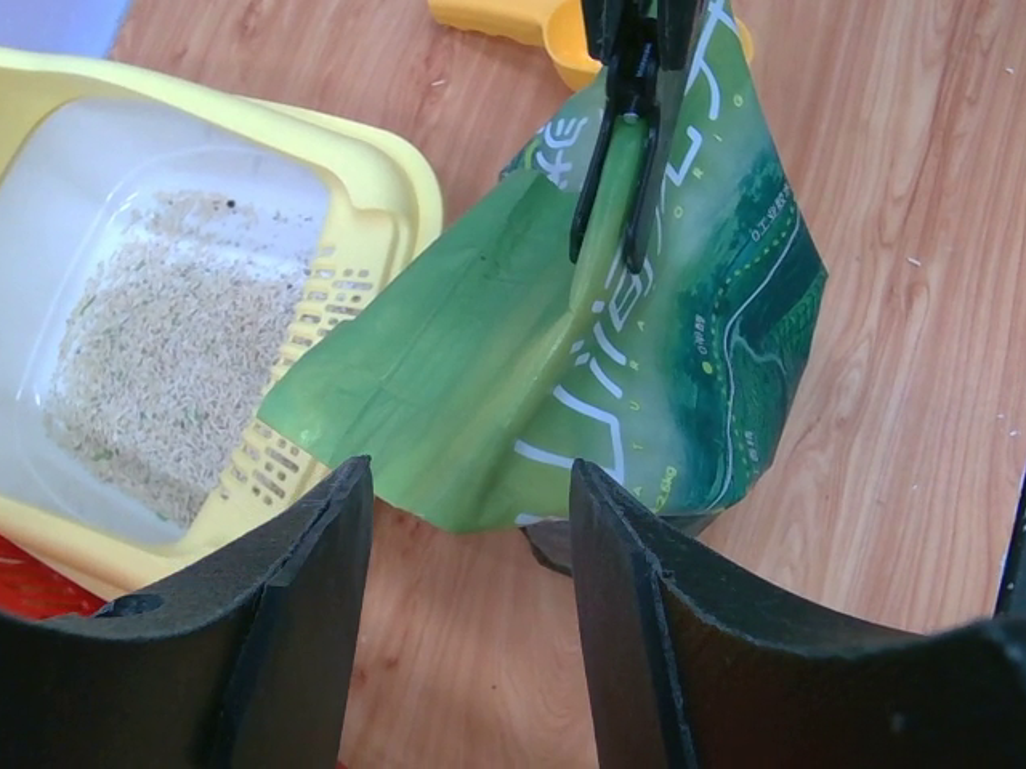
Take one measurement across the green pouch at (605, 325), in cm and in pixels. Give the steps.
Real size ~ 13.6 cm
Opposite edges: (483, 198), (754, 480)
Apparent size = sqrt((754 - 483)**2 + (480 - 198)**2) = 391 px
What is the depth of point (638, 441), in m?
0.208
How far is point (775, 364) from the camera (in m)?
0.270
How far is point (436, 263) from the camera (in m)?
0.237
